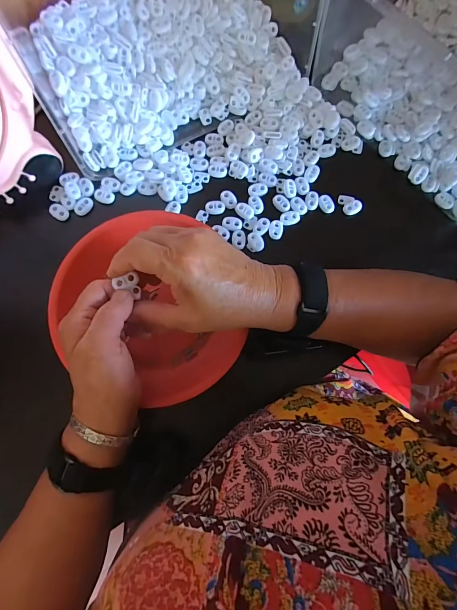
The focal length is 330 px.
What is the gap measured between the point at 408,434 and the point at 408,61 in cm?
44.7

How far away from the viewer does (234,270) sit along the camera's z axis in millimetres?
262

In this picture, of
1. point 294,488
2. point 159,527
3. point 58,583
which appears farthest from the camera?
point 58,583

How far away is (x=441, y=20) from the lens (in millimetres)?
429

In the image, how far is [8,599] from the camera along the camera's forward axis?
0.25m

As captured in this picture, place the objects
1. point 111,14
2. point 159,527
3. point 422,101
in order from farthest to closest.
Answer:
point 422,101, point 111,14, point 159,527

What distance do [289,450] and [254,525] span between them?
50 mm

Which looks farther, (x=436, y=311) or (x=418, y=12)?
(x=418, y=12)

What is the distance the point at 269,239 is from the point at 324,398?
18.9 cm

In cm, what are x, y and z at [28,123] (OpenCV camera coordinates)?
(-19.4, -17.6, 32.4)

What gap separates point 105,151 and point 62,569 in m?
0.40

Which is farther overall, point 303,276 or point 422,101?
point 422,101

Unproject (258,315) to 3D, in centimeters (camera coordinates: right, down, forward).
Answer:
(2.4, 0.8, 27.1)

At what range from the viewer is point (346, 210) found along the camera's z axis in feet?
1.28

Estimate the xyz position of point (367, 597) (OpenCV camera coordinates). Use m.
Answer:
(0.065, 0.136, 0.156)

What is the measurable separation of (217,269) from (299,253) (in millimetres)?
153

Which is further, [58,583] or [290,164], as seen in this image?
[290,164]

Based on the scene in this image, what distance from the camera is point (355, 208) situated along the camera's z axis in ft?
1.27

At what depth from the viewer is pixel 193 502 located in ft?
0.80

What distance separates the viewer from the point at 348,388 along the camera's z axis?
1.226 ft

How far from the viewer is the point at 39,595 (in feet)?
0.85

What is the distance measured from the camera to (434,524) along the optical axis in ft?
0.56

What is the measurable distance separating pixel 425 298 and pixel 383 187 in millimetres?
172
